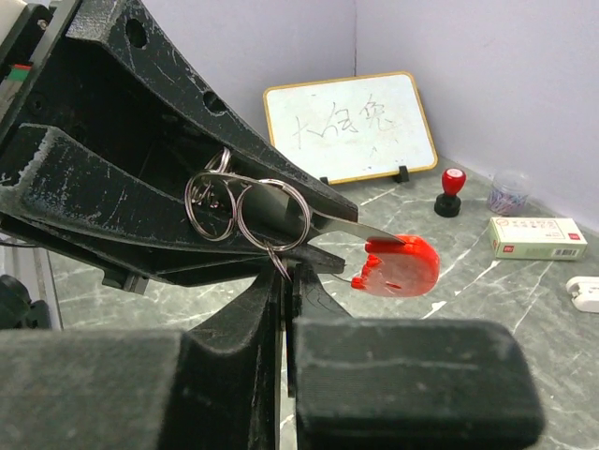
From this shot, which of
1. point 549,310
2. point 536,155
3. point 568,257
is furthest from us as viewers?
point 536,155

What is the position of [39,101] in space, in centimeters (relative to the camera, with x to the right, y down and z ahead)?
(-7.0, -3.2, 9.6)

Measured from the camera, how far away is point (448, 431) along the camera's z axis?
30 millimetres

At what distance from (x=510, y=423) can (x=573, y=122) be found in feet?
2.150

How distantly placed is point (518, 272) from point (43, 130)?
0.560m

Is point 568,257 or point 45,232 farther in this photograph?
point 568,257

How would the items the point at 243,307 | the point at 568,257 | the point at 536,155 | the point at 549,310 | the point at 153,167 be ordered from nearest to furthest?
the point at 243,307
the point at 153,167
the point at 549,310
the point at 568,257
the point at 536,155

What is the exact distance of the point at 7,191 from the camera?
82 mm

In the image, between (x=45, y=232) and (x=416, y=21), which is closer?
(x=45, y=232)

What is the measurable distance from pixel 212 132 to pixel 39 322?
50.0 cm

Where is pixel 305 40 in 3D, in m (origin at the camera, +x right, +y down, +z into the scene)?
(-0.002, -0.378, 0.764)

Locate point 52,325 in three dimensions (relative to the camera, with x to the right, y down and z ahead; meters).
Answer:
(-0.344, 0.140, 0.494)

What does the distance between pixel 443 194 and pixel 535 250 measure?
161mm

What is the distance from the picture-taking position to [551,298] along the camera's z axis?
0.471 meters

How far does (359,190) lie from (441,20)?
332mm

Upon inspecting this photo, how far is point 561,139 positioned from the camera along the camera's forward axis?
1.849 feet

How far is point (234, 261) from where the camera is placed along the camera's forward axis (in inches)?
5.94

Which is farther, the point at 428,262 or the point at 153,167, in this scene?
the point at 153,167

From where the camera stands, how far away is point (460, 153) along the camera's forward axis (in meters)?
0.731

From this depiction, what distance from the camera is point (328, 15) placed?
76.5 cm

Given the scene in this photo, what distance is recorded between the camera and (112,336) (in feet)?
0.114

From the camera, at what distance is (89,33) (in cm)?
9.8

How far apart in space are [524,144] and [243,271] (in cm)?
61.7
